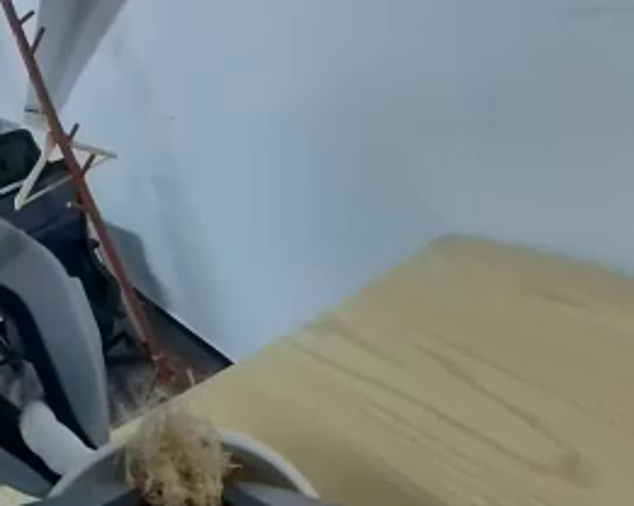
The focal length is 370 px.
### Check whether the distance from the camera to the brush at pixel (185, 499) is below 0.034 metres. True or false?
false

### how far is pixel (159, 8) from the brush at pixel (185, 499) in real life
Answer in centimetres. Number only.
91.2

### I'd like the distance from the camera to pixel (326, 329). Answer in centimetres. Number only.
34.4

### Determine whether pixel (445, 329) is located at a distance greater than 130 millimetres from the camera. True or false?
true

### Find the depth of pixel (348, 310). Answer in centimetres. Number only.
36.9

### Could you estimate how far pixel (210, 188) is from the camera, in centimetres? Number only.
90.2

